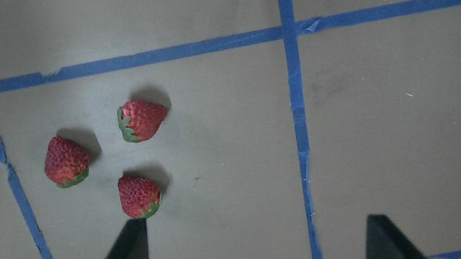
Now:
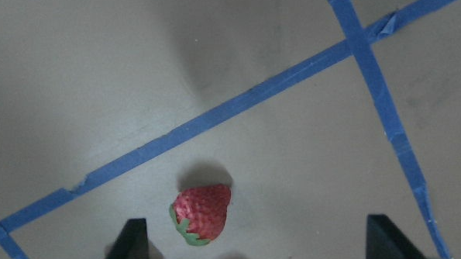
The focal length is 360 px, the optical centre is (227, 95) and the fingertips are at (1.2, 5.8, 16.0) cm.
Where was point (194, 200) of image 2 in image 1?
[138, 106]
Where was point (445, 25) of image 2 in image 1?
[352, 39]
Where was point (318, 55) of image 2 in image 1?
[259, 31]
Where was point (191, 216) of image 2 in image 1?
[133, 116]
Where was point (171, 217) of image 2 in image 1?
[117, 116]
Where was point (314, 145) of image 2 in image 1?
[237, 97]
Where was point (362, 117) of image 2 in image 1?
[277, 87]
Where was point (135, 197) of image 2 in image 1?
[94, 96]
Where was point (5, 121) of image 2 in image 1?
[11, 8]
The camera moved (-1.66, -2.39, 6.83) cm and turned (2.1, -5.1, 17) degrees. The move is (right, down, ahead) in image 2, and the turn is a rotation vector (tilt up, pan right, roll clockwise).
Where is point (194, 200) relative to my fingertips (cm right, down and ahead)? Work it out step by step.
In image 1: (138, 106)
Lens distortion: small
Corrected for the turn = (138, 106) rotated by (-2.1, 5.1, -17) degrees = (180, 139)
Shift in y = 139 - 200 = -61 px
Pixels from centre = 139 - 95 = 44 px
Depth = (focal length × move down - pixels from centre × move ahead) / shift = (360 × (-2.39) - 44 × 6.83) / (-61) = (-860.4 - 300.52) / (-61) = -1160.92 / (-61) = 19.0 cm
Right of the camera = (x - centre x) × depth / focal length = (194 - 227) × 19.0 / 360 = -1.7 cm
Down from the camera = (y - centre y) × depth / focal length = (200 - 95) × 19.0 / 360 = 5.5 cm
From the fingertips = (right, down, depth) - fingertips = (-1.7, 5.5, 19.0) - (1.2, 5.8, 16.0) = (-2.9, -0.3, 3.0) cm
Would the fingertips close on that exact spot? no
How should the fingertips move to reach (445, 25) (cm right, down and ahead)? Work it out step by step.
In image 1: (352, 39)
Lens distortion: small
Corrected for the turn = (352, 39) rotated by (-2.1, 5.1, -17) degrees = (367, 11)
Shift in x = 367 - 445 = -78 px
Pixels from centre = 367 - 227 = 140 px
Depth = (focal length × move right - pixels from centre × move ahead) / shift = (360 × (-1.66) - 140 × 6.83) / (-78) = (-597.6 - 956.2) / (-78) = -1553.8 / (-78) = 19.9 cm
Right of the camera = (x - centre x) × depth / focal length = (445 - 227) × 19.9 / 360 = 12.1 cm
Down from the camera = (y - centre y) × depth / focal length = (25 - 95) × 19.9 / 360 = -3.9 cm
From the fingertips = (right, down, depth) - fingertips = (12.1, -3.9, 19.9) - (1.2, 5.8, 16.0) = (10.9, -9.7, 3.9) cm
Would the fingertips close on that exact spot? no
